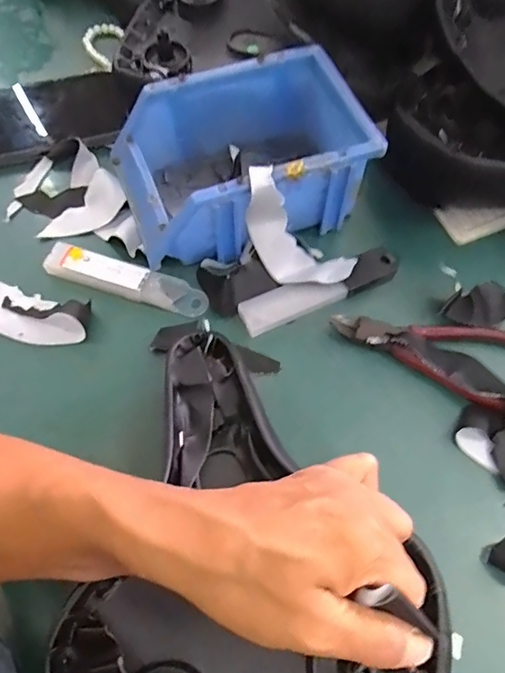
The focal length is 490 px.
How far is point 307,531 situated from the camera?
18.2 cm

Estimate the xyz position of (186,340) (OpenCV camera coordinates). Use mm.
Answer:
(-44, 3, 326)

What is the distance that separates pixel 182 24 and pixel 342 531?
1.564 ft

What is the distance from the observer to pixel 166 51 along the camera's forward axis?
16.90 inches

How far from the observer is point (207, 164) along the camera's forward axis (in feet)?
1.428

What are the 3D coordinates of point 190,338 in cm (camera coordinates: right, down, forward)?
(-4.1, 0.2, 32.7)

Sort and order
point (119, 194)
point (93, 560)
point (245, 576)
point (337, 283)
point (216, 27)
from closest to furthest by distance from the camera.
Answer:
1. point (245, 576)
2. point (93, 560)
3. point (337, 283)
4. point (119, 194)
5. point (216, 27)

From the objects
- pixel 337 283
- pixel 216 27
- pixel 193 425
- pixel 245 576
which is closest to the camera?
pixel 245 576

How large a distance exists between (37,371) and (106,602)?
0.189m

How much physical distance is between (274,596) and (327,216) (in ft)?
0.947

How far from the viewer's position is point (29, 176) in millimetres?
435

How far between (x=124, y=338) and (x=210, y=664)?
21.5 cm

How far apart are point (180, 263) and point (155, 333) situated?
0.060 m

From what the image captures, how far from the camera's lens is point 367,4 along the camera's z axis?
1.416ft

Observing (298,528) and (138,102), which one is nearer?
(298,528)

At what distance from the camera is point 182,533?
18.3cm

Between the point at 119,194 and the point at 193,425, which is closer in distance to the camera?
the point at 193,425

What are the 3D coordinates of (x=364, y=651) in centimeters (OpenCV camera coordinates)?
(4.2, 11.7, 17.6)

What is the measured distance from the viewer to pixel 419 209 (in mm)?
415

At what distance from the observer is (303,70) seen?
0.401 metres

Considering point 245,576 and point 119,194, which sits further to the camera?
point 119,194

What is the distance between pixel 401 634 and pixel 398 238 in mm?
313

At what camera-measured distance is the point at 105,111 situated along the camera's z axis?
0.446 m
